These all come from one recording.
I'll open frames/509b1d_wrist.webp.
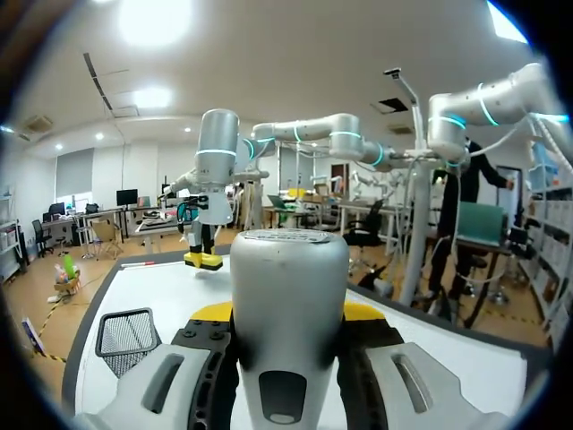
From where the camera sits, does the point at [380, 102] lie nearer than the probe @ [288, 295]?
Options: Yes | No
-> No
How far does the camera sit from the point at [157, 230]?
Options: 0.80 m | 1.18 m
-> 1.18 m
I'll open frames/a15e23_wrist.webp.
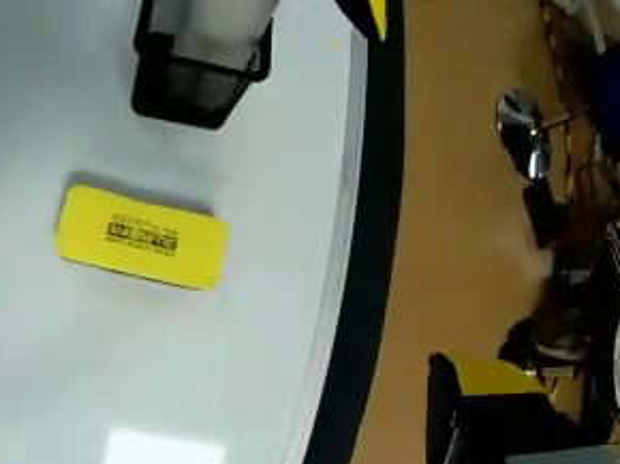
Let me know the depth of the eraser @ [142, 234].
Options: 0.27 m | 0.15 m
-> 0.27 m
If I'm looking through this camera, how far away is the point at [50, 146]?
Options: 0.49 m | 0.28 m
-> 0.28 m
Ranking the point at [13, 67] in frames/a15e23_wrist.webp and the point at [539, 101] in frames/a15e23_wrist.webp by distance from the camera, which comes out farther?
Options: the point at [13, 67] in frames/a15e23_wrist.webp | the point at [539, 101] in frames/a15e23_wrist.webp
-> the point at [539, 101] in frames/a15e23_wrist.webp
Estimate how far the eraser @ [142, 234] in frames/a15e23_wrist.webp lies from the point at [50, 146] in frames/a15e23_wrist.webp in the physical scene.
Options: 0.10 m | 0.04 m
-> 0.10 m
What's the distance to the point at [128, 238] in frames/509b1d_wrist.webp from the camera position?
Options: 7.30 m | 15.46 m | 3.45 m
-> 3.45 m
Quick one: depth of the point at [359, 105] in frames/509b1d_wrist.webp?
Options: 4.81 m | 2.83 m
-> 2.83 m
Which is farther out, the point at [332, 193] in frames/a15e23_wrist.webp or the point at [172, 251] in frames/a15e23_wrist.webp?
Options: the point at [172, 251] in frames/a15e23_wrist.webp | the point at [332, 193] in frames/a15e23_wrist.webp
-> the point at [332, 193] in frames/a15e23_wrist.webp
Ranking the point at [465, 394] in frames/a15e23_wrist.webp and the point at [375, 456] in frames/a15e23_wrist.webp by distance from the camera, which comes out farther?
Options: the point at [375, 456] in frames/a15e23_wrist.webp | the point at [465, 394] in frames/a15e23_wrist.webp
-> the point at [375, 456] in frames/a15e23_wrist.webp
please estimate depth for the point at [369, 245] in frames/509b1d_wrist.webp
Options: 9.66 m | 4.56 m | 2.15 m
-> 2.15 m
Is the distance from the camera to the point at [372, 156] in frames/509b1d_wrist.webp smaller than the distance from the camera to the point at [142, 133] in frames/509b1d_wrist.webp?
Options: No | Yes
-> Yes
